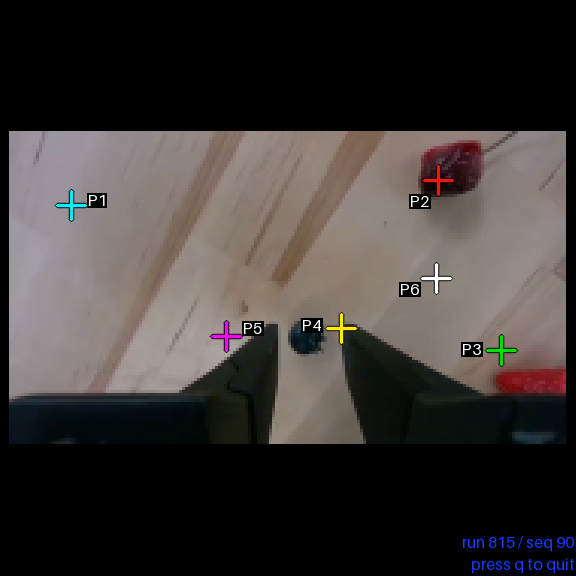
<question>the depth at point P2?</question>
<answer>0.095m</answer>
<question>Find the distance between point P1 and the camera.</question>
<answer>0.105m</answer>
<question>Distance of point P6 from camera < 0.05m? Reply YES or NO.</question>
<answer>NO</answer>
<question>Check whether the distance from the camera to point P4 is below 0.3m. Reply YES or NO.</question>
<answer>YES</answer>
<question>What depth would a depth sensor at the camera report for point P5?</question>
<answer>0.124m</answer>
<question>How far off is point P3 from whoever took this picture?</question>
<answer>0.132m</answer>
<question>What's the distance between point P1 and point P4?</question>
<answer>0.118m</answer>
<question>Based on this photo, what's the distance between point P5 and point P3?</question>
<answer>0.129m</answer>
